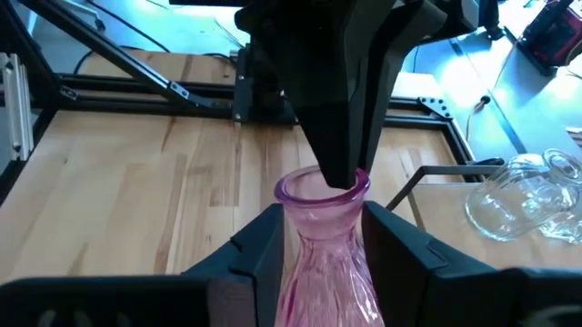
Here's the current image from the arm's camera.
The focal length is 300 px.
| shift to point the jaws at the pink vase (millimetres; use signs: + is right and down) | (4, 25) |
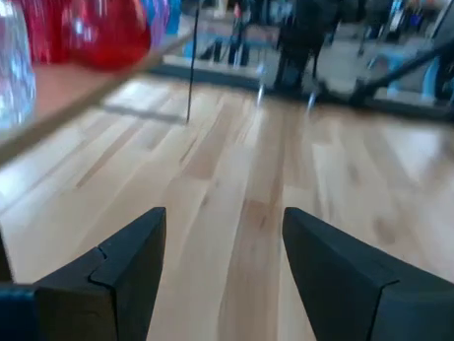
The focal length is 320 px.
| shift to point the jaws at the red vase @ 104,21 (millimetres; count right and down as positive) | (-78, -75) |
